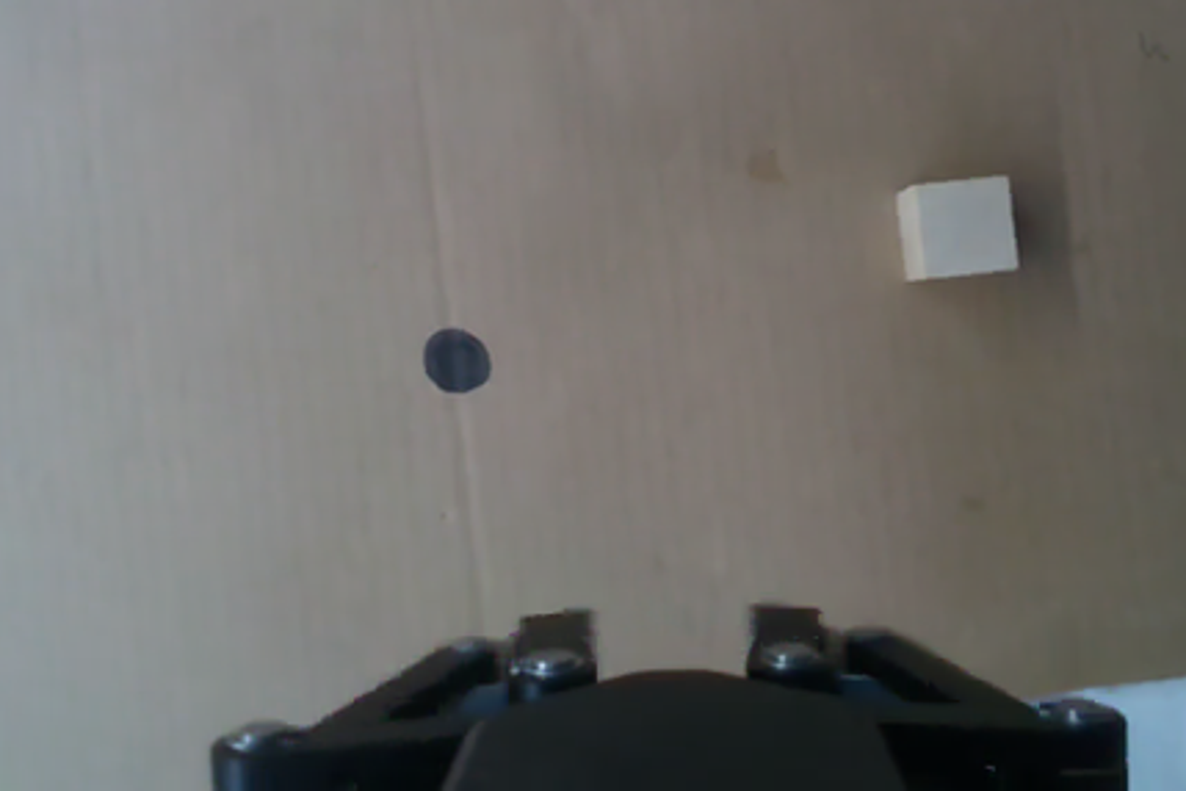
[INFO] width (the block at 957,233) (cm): 3.5
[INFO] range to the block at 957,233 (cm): 39.8
